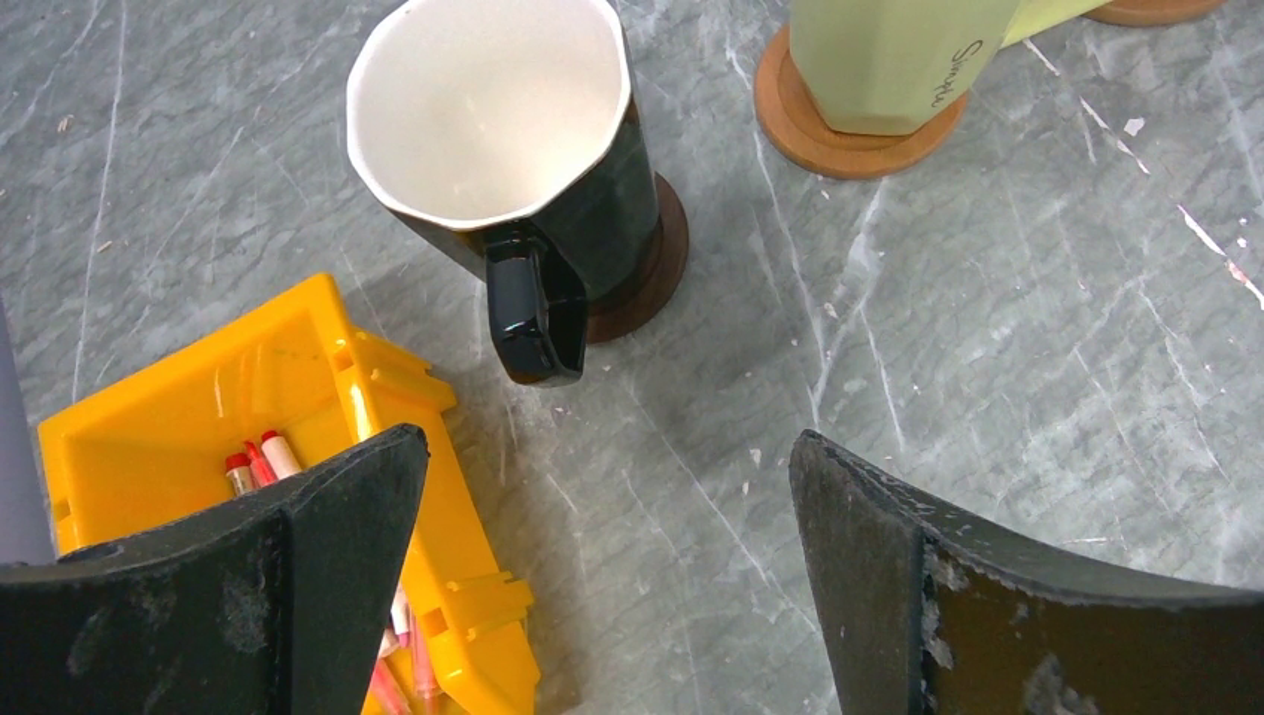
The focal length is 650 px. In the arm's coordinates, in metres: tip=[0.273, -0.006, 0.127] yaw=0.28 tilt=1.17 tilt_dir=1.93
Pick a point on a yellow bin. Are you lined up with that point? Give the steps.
Yellow bin: at (291, 373)
Going straight down, the gripper lands at: (671, 482)
Offset right in the picture: about -0.143 m
Offset up in the picture: about 0.039 m
Picture right, in the arm's axes = (cos(yaw), sin(yaw)) = (cos(0.28), sin(0.28)) = (0.961, 0.276)
Picture up, in the arm's axes = (-sin(yaw), cos(yaw)) = (-0.276, 0.961)
Move = offset right * picture right + offset up * picture up = -0.143 * (0.961, 0.276) + 0.039 * (-0.276, 0.961) = (-0.148, -0.002) m
Goal = tip + move = (0.273, -0.006) + (-0.148, -0.002) = (0.125, -0.008) m
Distance to move = sqrt((-0.148)^2 + (-0.002)^2) = 0.148 m
Lined up (within 0.02 m)? 0.148 >= 0.02, so no
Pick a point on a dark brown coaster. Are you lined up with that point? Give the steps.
Dark brown coaster: at (616, 319)
Going straight down, the gripper lands at: (671, 482)
Offset right in the picture: about -0.021 m
Offset up in the picture: about 0.067 m
Picture right, in the arm's axes = (cos(yaw), sin(yaw)) = (cos(0.28), sin(0.28)) = (0.961, 0.276)
Picture up, in the arm's axes = (-sin(yaw), cos(yaw)) = (-0.276, 0.961)
Move = offset right * picture right + offset up * picture up = -0.021 * (0.961, 0.276) + 0.067 * (-0.276, 0.961) = (-0.039, 0.059) m
Goal = tip + move = (0.273, -0.006) + (-0.039, 0.059) = (0.234, 0.053) m
Distance to move = sqrt((-0.039)^2 + 0.059^2) = 0.071 m
Lined up (within 0.02 m)? 0.071 >= 0.02, so no
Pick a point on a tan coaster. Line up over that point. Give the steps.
Tan coaster: at (839, 155)
Going straight down, the gripper lands at: (671, 482)
Offset right in the picture: about 0.075 m
Offset up in the picture: about 0.134 m
Picture right, in the arm's axes = (cos(yaw), sin(yaw)) = (cos(0.28), sin(0.28)) = (0.961, 0.276)
Picture up, in the arm's axes = (-sin(yaw), cos(yaw)) = (-0.276, 0.961)
Move = offset right * picture right + offset up * picture up = 0.075 * (0.961, 0.276) + 0.134 * (-0.276, 0.961) = (0.035, 0.149) m
Goal = tip + move = (0.273, -0.006) + (0.035, 0.149) = (0.308, 0.143) m
Distance to move = sqrt(0.035^2 + 0.149^2) = 0.153 m
Lined up before moving (within 0.02 m)? 0.153 >= 0.02, so no
